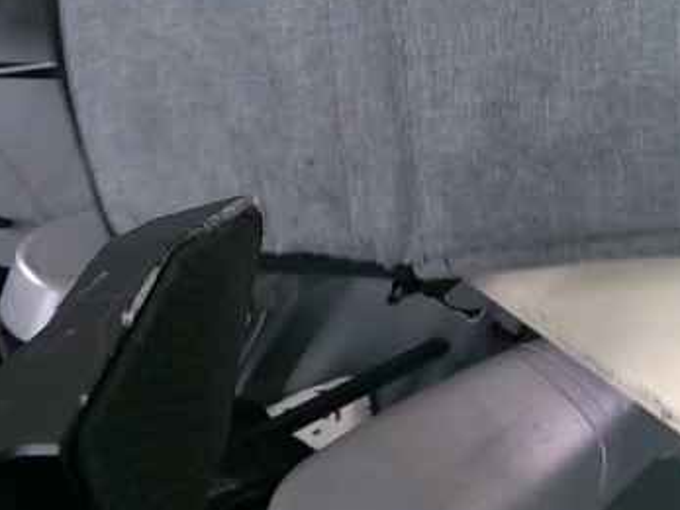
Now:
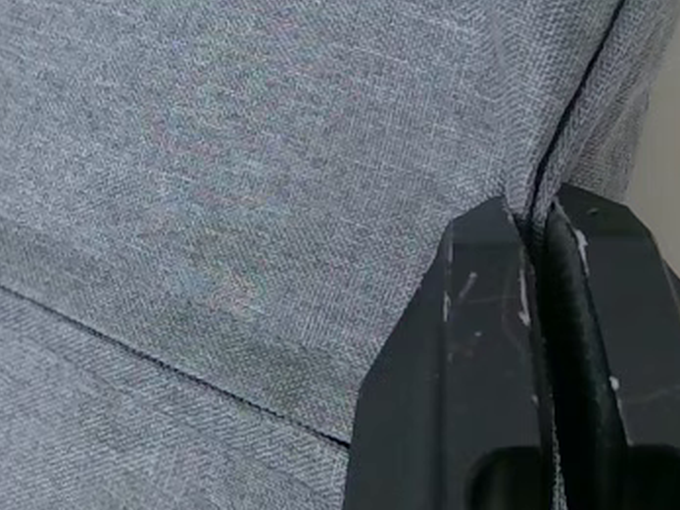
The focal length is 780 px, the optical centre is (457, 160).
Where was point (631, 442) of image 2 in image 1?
on the gripper
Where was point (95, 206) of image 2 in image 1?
out of view
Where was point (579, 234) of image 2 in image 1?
on the gripper
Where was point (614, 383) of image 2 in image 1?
on the gripper
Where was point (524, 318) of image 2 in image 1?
on the gripper
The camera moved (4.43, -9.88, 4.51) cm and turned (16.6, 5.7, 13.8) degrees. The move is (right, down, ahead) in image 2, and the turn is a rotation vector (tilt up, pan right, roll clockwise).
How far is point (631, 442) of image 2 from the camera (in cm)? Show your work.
Match in image 1: it moves with the camera, so can't triangulate
Estimated depth: about 5.9 cm
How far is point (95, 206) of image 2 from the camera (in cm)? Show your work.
Match in image 1: out of view, so can't triangulate
Estimated depth: about 11.8 cm
